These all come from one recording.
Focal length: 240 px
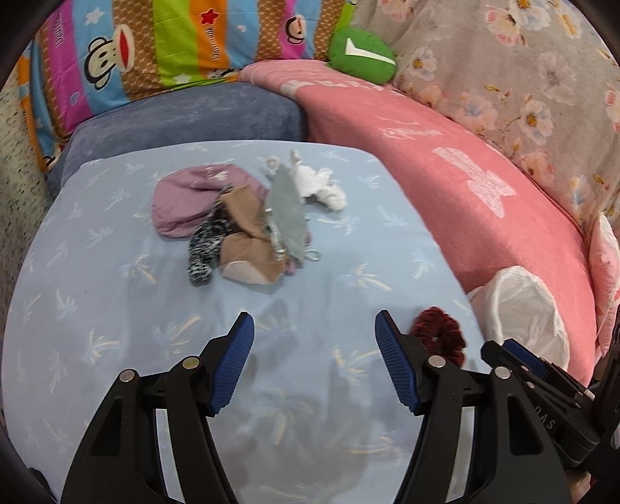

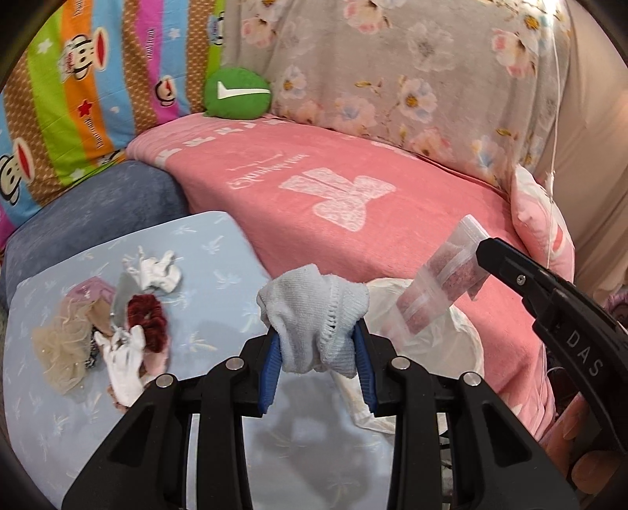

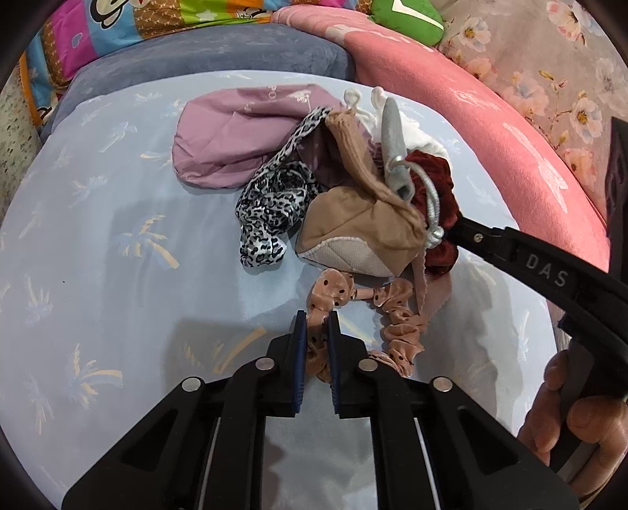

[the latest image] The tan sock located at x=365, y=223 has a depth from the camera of 120 millimeters.
